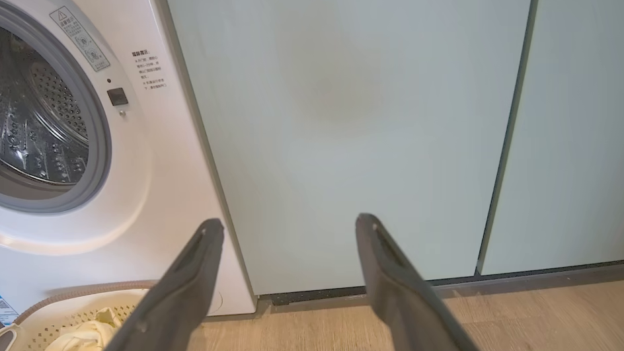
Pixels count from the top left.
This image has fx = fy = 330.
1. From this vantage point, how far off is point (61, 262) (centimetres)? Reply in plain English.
The z-distance from the camera to point (61, 262) is 56 cm.
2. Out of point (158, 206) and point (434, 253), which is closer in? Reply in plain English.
Of the two, point (158, 206) and point (434, 253), the one nearest the camera is point (158, 206).
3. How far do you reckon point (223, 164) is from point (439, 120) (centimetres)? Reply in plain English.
Measured point to point, point (223, 164) and point (439, 120) are 31 cm apart.
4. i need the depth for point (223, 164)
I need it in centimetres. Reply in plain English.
The range from the camera to point (223, 164) is 46 cm.
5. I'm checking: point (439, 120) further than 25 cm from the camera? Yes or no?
yes
